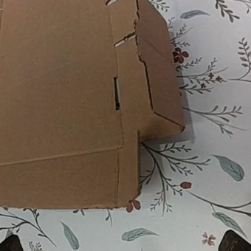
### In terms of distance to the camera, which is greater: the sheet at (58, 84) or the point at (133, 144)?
The sheet at (58, 84).

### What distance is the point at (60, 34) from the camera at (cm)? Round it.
25 cm.

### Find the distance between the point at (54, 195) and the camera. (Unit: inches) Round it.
8 in.

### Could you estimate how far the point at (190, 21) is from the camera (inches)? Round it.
8 in.

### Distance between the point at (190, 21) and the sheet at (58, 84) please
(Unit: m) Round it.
0.14 m.

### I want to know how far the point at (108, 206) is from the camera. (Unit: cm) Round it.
18 cm.

